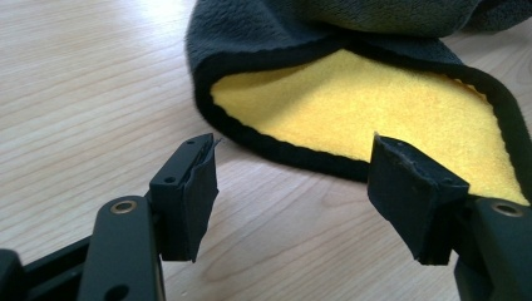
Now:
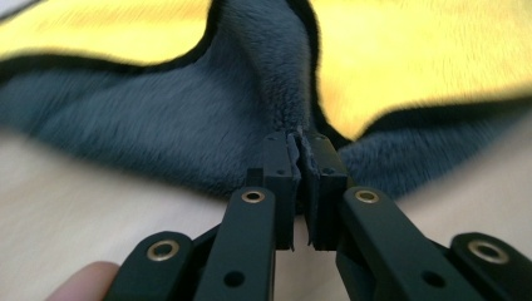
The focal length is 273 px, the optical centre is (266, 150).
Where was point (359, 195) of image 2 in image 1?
on the gripper
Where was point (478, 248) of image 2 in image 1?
on the gripper
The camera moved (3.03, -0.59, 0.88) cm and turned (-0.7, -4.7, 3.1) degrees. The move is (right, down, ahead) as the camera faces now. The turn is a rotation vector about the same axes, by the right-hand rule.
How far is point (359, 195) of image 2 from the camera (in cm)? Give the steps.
In image 1: it moves with the camera, so can't triangulate
Depth: about 7.6 cm
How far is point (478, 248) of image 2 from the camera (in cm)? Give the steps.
In image 1: it moves with the camera, so can't triangulate
Depth: about 5.7 cm
